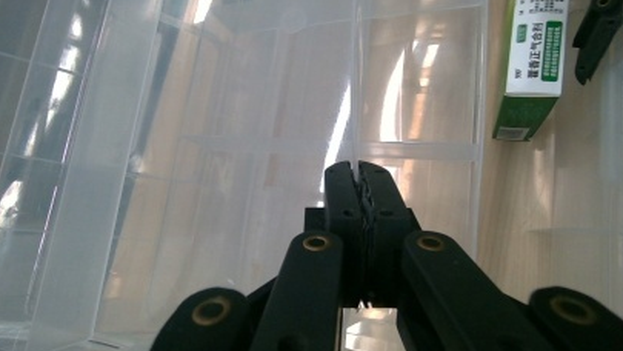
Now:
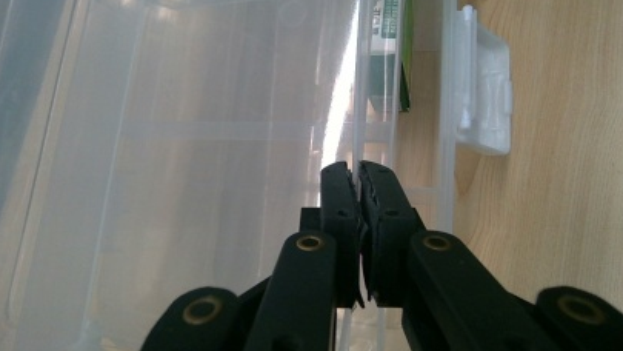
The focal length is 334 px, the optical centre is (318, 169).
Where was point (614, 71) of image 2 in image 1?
out of view
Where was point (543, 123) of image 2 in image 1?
out of view
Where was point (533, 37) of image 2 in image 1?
out of view
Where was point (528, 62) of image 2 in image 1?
out of view
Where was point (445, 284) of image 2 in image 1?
on the gripper
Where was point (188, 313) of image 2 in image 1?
on the gripper
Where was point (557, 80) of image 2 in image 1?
out of view
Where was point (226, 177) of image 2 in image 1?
hidden
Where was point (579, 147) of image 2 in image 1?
out of view
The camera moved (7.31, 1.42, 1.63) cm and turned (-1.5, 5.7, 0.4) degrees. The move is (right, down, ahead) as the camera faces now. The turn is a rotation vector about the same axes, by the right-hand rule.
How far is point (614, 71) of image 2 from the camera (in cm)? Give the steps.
Same point in image 1: out of view, so can't triangulate
Estimated depth ≈ 22.4 cm
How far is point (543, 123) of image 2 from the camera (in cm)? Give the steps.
Same point in image 1: out of view, so can't triangulate
Estimated depth ≈ 23.1 cm
